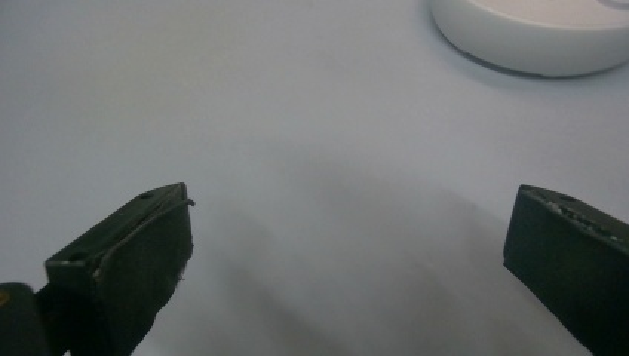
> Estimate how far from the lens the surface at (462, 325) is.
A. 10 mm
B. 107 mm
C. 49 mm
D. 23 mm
B.
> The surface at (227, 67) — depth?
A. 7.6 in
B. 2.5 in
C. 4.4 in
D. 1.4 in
A.
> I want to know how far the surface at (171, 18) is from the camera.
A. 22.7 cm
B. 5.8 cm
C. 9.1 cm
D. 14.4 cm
A.
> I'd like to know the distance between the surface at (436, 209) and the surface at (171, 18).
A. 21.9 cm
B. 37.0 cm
A.
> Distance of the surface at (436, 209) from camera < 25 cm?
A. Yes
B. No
A.
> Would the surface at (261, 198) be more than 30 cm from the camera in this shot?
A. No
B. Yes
A.
